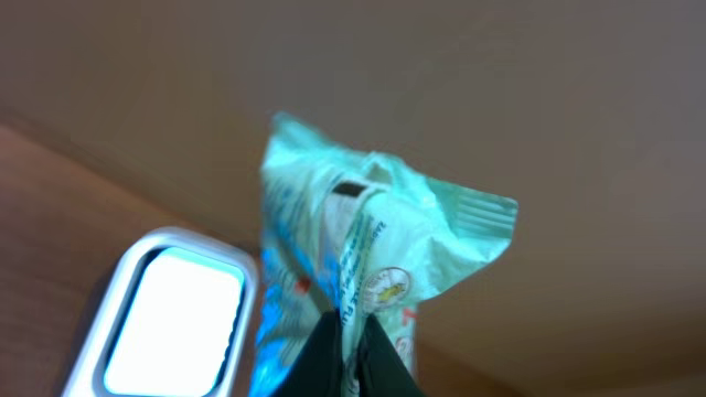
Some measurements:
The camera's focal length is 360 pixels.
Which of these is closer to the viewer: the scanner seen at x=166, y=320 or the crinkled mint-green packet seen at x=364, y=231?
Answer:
The crinkled mint-green packet
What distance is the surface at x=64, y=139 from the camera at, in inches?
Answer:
Approximately 11.2 inches
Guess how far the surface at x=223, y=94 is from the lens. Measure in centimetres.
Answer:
Approximately 25.1 centimetres
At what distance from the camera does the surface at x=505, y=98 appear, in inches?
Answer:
Approximately 9.6 inches
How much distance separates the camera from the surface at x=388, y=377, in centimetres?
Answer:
Approximately 6.0 centimetres
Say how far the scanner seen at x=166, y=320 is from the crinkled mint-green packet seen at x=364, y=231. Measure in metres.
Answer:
Approximately 0.182 metres
